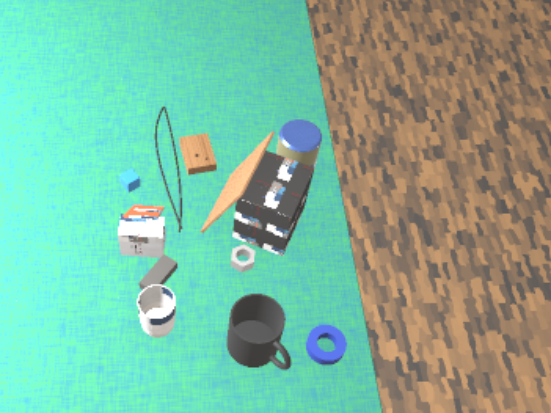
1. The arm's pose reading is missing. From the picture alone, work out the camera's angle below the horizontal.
54°
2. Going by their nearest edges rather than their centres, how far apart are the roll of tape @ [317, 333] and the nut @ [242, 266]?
0.15 metres
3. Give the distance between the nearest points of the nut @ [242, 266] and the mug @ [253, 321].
0.09 metres
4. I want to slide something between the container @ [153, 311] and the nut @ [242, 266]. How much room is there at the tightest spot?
0.13 metres
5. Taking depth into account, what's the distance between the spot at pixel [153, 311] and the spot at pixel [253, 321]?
0.16 metres
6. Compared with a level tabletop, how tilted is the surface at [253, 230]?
90°
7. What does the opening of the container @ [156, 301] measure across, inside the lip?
0.06 metres
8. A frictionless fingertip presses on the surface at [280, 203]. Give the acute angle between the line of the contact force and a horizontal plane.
89°
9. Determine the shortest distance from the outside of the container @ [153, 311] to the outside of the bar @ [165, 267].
0.02 metres
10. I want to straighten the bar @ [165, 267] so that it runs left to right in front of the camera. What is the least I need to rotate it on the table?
58°
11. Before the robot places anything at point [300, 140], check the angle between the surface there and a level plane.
2°
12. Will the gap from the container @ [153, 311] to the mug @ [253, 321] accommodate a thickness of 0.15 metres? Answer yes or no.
No
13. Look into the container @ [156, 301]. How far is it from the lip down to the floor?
0.07 metres
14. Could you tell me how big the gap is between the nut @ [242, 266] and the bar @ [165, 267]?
0.09 metres
